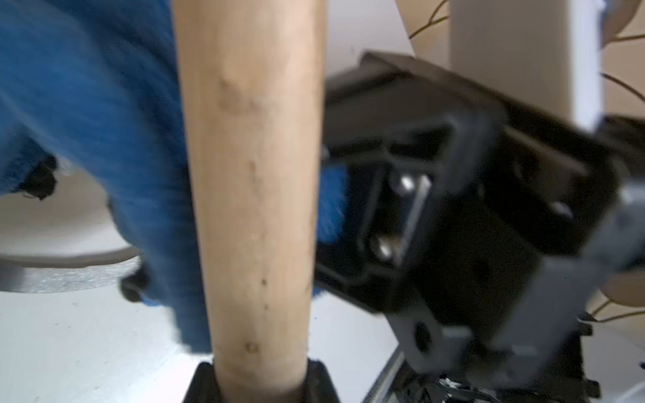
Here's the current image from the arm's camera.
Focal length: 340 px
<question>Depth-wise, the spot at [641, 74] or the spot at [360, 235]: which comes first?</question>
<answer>the spot at [360, 235]</answer>
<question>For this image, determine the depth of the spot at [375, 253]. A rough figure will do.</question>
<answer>108 millimeters</answer>
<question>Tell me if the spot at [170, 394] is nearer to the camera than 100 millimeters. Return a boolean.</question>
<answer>false</answer>
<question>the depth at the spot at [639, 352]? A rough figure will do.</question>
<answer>362 millimeters</answer>
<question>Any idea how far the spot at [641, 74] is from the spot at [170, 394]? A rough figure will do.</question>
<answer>669 millimeters</answer>
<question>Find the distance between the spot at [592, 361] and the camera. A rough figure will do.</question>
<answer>368 millimeters</answer>
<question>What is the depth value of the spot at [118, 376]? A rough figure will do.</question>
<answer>197 millimeters</answer>
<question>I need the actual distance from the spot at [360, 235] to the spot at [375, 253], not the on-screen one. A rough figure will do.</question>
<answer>7 millimeters</answer>
